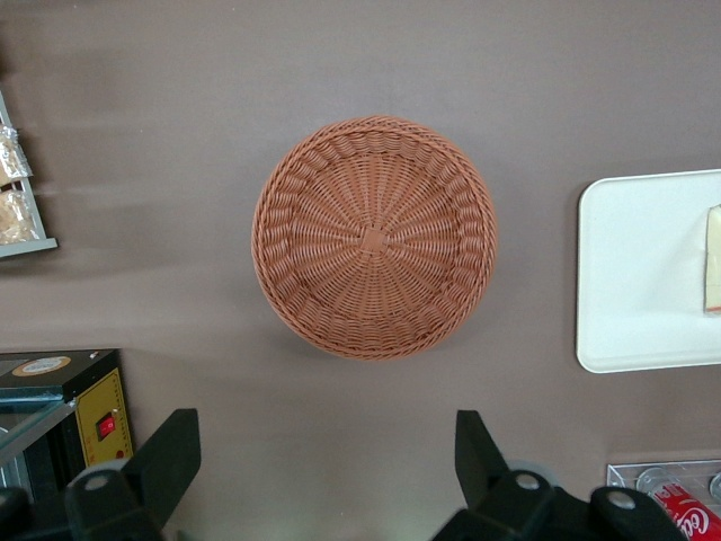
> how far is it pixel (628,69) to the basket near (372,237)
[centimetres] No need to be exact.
38 centimetres
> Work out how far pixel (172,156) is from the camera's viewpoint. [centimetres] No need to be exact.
56 centimetres
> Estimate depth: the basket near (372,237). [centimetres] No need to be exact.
56 centimetres
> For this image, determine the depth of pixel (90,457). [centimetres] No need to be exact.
53 centimetres
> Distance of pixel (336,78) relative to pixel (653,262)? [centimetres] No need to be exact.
48 centimetres
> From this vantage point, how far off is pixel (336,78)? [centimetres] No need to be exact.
54 centimetres
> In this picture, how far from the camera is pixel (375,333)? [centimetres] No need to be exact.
58 centimetres
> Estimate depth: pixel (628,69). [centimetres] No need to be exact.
53 centimetres
